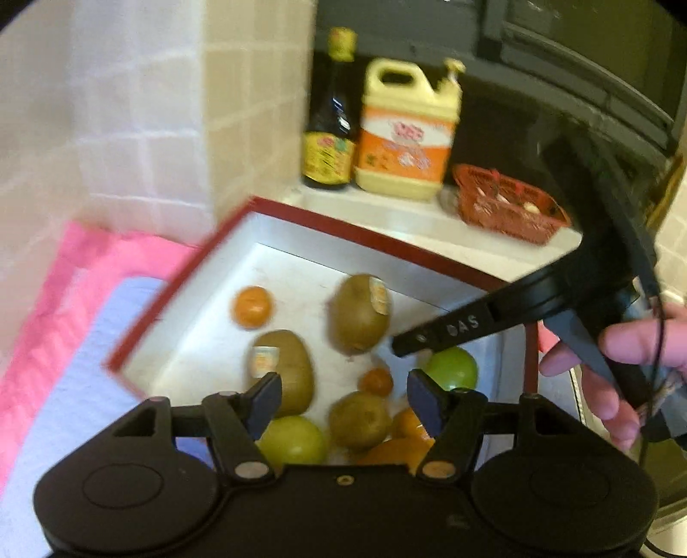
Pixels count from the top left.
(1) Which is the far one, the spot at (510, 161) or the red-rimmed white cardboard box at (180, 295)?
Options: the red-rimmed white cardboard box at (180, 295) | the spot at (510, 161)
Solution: the spot at (510, 161)
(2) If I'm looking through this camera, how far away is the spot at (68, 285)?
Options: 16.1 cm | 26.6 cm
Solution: 26.6 cm
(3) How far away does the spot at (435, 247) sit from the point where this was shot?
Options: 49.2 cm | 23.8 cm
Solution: 49.2 cm
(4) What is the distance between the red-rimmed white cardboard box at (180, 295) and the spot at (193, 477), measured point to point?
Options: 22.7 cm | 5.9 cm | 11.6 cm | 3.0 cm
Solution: 22.7 cm
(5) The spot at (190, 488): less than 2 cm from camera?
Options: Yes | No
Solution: No
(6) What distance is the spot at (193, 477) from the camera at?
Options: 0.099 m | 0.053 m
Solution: 0.053 m
